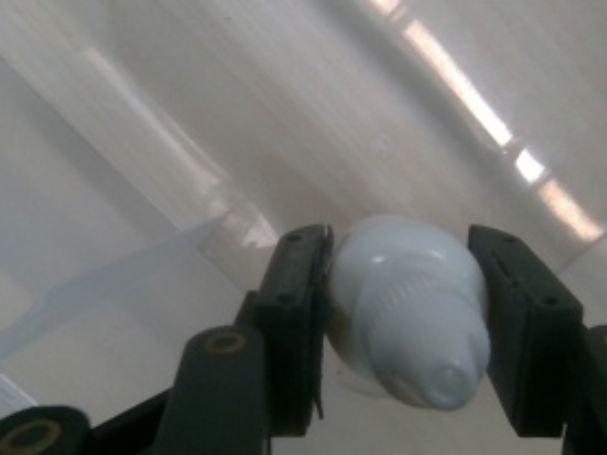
(1) Please tell me the depth of the small white bottle at (410,306) as seen from the camera.
Solution: 75 millimetres
(2) gripper aperture needed for the small white bottle at (410,306)?
Solution: 27 millimetres
